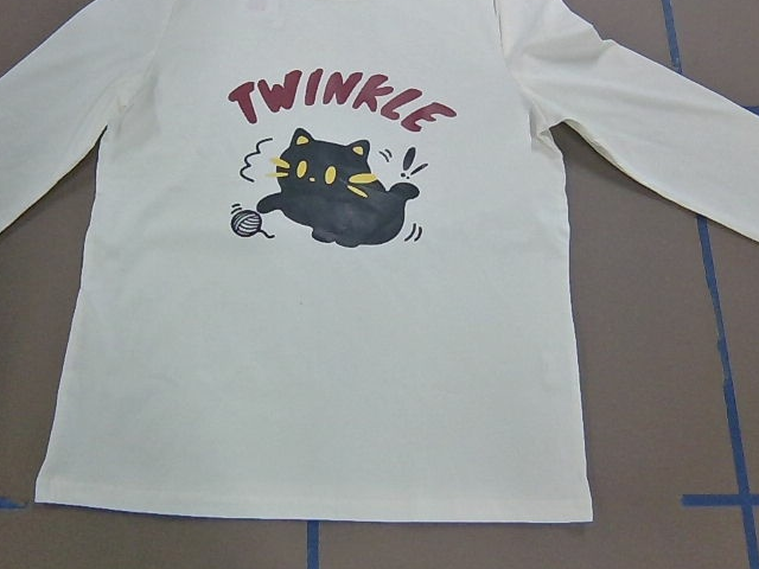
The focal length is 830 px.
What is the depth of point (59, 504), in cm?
75.3
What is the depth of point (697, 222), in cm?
85.6
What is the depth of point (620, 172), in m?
0.867
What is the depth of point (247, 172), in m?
0.869
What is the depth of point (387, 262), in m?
0.827
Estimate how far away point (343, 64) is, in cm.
91.6
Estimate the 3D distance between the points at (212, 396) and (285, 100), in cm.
32.2
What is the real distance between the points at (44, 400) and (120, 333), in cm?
9.3
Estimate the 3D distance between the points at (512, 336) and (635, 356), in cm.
12.0
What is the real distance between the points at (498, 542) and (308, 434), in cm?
19.5
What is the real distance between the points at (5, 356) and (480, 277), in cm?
47.0
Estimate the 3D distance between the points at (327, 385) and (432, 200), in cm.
21.7
